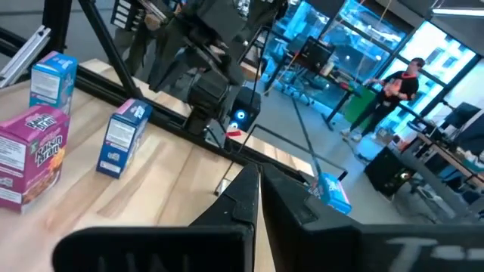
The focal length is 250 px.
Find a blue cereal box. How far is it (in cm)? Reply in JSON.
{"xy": [128, 120], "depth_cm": 38.0}
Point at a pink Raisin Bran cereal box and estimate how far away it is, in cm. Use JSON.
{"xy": [34, 132], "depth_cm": 27.5}
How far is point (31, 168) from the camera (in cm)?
28.8
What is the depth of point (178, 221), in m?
0.422
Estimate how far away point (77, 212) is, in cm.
35.0
